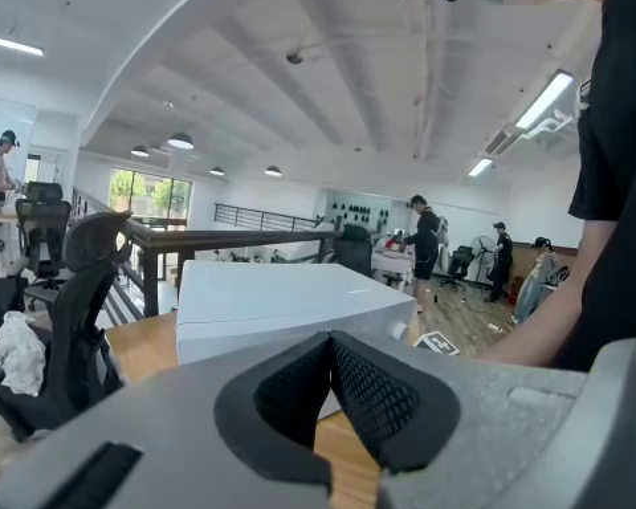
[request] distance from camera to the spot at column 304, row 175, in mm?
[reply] 5609mm
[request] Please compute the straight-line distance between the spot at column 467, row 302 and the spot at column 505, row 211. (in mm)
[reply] 3171mm
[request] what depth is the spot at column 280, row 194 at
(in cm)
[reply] 563.5cm
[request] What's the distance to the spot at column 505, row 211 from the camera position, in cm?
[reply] 418.9cm
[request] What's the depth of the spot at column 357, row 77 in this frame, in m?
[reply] 2.513m
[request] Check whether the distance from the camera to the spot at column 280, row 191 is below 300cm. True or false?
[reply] false
